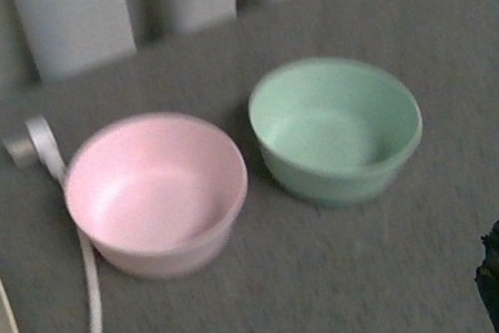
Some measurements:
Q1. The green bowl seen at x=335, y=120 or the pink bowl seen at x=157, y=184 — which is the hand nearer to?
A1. pink bowl

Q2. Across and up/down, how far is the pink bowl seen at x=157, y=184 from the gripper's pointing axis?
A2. left by 1.2 cm, down by 20.8 cm

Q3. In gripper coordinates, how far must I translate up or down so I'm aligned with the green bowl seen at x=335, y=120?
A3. down by 18.6 cm

